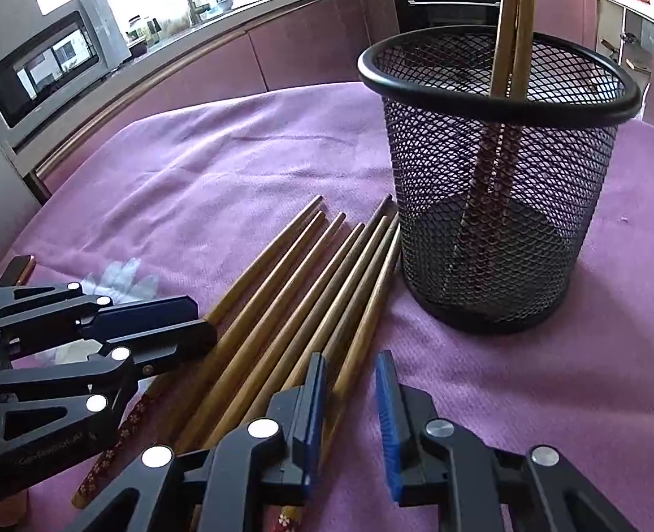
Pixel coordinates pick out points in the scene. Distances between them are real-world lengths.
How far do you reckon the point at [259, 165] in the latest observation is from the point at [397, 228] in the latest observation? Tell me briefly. Straight line: 5.0 inches.
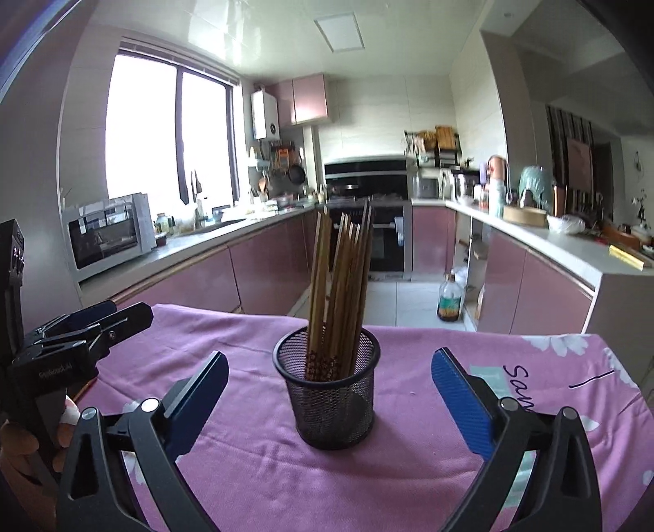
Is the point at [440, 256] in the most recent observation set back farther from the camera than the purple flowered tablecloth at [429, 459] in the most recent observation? yep
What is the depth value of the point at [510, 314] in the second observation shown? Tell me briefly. Close to 31.9 inches.
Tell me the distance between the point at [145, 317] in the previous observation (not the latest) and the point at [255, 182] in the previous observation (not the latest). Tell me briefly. Just about 4.8 inches.
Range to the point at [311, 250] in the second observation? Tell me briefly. 90.3 inches, roughly.
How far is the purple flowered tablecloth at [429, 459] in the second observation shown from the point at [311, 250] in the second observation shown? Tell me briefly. The distance is about 86.1 inches.
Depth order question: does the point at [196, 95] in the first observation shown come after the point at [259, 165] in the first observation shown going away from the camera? yep
